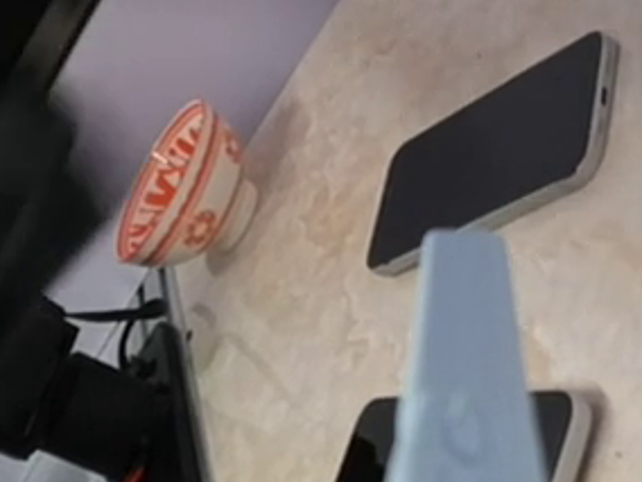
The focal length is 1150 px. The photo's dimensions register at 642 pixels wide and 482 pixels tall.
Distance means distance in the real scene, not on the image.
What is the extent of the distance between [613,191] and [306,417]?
0.201m

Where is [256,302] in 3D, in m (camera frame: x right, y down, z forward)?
(-0.037, 0.035, 0.657)

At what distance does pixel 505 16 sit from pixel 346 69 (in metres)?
0.180

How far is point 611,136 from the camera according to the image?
41.2 cm

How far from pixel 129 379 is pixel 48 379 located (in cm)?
5.8

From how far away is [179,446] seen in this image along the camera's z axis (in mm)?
627

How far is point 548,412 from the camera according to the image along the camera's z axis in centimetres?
35.2

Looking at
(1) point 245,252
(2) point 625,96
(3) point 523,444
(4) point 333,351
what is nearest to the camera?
(3) point 523,444

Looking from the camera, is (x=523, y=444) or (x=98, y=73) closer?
(x=523, y=444)

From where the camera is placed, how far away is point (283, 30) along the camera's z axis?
2.715 feet

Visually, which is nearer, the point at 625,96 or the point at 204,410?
the point at 625,96

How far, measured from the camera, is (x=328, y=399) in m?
0.519

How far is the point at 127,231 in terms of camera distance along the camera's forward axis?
29.40 inches

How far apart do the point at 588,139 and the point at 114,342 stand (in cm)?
52.6

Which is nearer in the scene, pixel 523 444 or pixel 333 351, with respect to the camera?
pixel 523 444

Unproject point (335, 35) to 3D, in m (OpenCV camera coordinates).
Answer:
(0.009, -0.136, 0.756)

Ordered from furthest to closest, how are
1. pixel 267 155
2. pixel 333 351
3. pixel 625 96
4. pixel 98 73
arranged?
pixel 98 73 > pixel 267 155 > pixel 333 351 > pixel 625 96

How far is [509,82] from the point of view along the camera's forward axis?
0.483 metres

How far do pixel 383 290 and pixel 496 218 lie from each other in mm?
90

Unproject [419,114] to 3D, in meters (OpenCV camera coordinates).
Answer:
(0.049, -0.064, 0.576)

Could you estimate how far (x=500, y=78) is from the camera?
0.515m

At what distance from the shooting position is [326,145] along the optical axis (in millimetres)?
675

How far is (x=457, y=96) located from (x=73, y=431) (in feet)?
0.949
